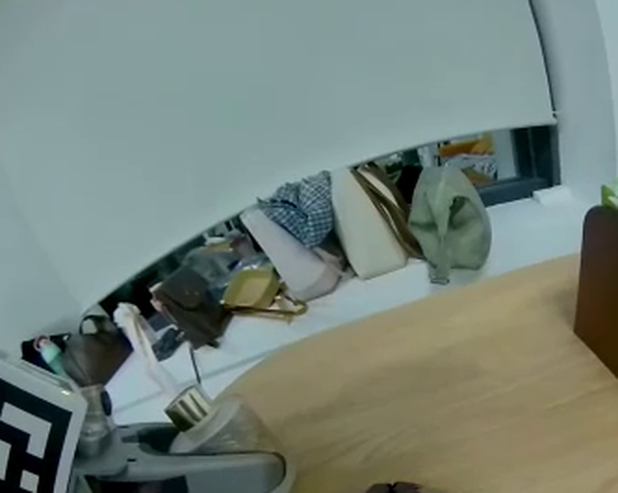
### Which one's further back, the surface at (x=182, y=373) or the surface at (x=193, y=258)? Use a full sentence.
Ranking the surface at (x=182, y=373) and the surface at (x=193, y=258) by depth, the farther comes out as the surface at (x=193, y=258).

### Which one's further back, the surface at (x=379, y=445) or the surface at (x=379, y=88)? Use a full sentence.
Ranking the surface at (x=379, y=445) and the surface at (x=379, y=88) by depth, the farther comes out as the surface at (x=379, y=88).

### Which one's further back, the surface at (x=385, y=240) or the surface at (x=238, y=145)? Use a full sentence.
Ranking the surface at (x=385, y=240) and the surface at (x=238, y=145) by depth, the farther comes out as the surface at (x=238, y=145).

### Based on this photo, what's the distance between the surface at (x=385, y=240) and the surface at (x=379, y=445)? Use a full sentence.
From the surface at (x=385, y=240) to the surface at (x=379, y=445) it is 49.5 cm.

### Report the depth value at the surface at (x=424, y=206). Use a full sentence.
The camera is separated from the surface at (x=424, y=206) by 60.3 cm.

